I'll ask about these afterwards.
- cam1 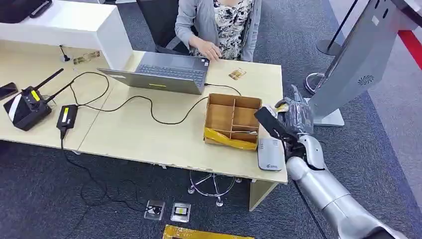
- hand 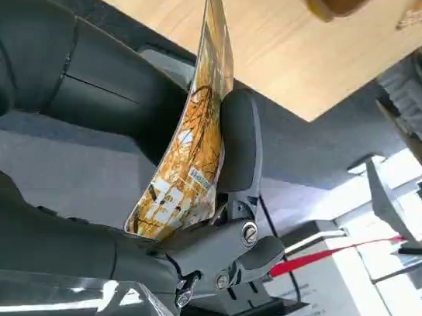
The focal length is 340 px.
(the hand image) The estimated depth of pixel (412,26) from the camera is 0.44m.
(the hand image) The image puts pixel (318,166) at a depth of 3.13m.
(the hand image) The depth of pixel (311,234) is 5.29m.
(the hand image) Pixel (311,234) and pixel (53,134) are 4.61m apart.
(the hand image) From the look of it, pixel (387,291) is 4.96m from the camera.
